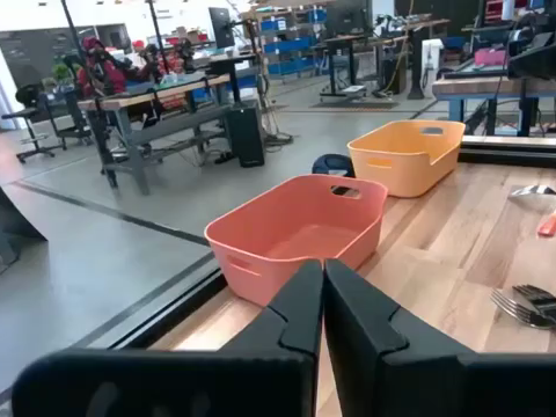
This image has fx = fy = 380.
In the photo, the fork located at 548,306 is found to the right of the gripper.
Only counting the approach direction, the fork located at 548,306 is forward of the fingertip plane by 18.8 cm.
